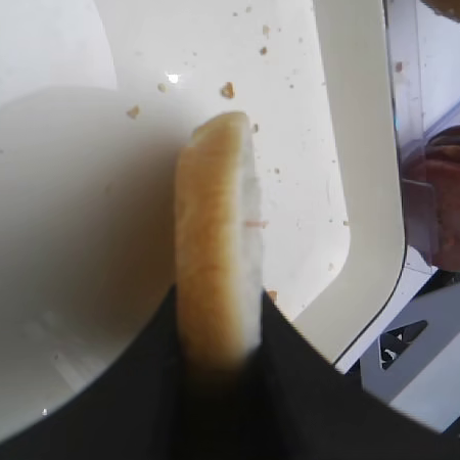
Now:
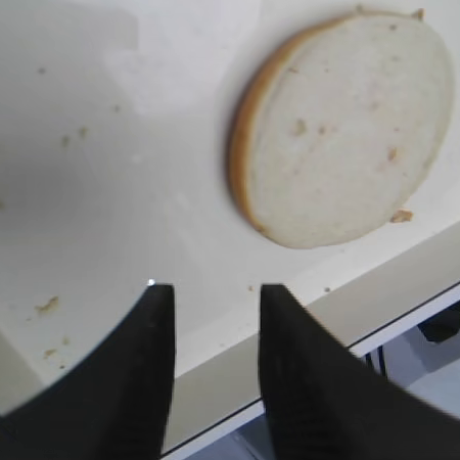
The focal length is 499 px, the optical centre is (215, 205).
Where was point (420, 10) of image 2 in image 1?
[227, 82]
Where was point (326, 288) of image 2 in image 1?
hidden
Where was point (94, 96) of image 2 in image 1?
out of view
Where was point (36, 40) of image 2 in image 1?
out of view
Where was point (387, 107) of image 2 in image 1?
hidden
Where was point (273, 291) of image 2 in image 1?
on the gripper
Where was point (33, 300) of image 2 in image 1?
out of view
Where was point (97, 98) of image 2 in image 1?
out of view
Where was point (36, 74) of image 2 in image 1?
out of view
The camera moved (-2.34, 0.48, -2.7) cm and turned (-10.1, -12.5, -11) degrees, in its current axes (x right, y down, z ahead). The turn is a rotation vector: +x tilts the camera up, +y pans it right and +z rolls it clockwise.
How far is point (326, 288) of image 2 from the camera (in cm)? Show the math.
In image 1: hidden, so can't triangulate
Depth by eye ≈ 24.2 cm
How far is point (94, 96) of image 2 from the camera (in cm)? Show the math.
In image 1: out of view, so can't triangulate
Depth by eye ≈ 14.9 cm
